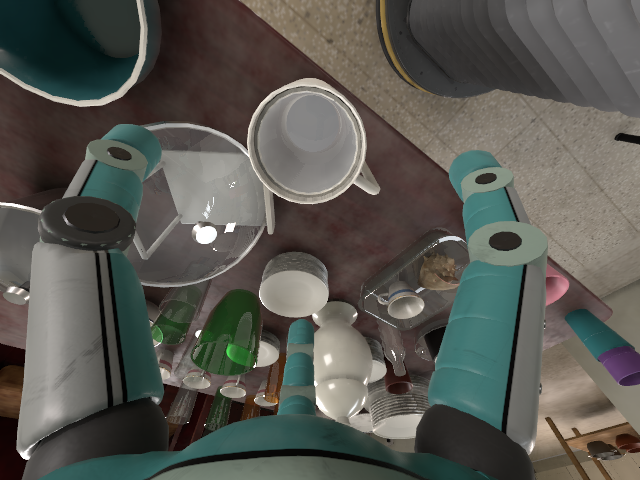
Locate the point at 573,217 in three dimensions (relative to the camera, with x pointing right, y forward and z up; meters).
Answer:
(1.401, 1.395, 0.124)

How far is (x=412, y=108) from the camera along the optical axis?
3.490 ft

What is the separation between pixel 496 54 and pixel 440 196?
292mm

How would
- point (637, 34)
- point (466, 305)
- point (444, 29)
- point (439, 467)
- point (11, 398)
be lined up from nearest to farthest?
point (439, 467) < point (466, 305) < point (637, 34) < point (444, 29) < point (11, 398)

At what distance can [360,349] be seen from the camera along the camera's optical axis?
20.27 inches

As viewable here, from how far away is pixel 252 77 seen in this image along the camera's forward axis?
0.353m

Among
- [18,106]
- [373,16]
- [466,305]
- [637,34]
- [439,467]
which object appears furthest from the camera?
[373,16]

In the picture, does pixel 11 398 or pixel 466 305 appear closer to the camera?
pixel 466 305

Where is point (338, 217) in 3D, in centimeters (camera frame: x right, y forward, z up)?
(3.6, 49.0, 4.4)

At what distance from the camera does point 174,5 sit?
308 mm

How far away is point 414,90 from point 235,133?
3.032ft

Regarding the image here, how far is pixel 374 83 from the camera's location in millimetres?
1009

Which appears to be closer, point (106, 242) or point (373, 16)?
point (106, 242)

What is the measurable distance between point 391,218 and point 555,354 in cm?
283.5

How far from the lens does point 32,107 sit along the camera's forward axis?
372mm

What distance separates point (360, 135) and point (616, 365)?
0.794 metres

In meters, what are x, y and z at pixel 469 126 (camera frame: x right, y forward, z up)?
(0.656, 1.109, 0.498)

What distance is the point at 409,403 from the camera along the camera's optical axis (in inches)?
31.89

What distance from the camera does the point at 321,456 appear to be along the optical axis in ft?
0.080

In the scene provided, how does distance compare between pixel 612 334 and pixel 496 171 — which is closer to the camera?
pixel 496 171

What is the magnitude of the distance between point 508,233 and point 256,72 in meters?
0.389

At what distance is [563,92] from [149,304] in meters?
0.917

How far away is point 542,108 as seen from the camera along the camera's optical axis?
3.510 feet
